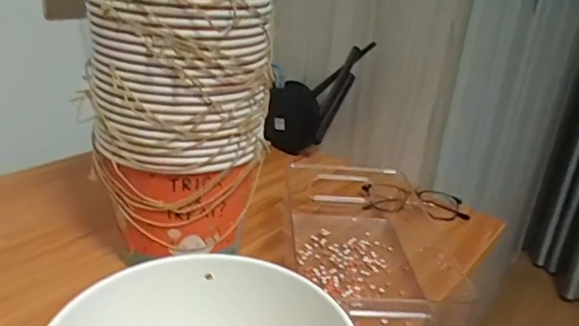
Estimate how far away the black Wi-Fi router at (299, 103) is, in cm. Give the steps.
Endpoints: (354, 46), (292, 154)
Physical span ≈ 19.6 cm
Span in the image = √((354 - 292)² + (154 - 46)²) = 125 px
Focal length ≈ 500 px
Depth = focal length × physical span / span in the image = 500 × 19.6 / 125 = 78.4 cm
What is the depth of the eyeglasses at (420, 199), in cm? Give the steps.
Endpoints: (366, 201), (469, 216)
Physical span ≈ 14.4 cm
Span in the image = √((469 - 366)² + (216 - 201)²) = 104 px
Depth = focal length × physical span / span in the image = 500 × 14.4 / 104 = 69.2 cm
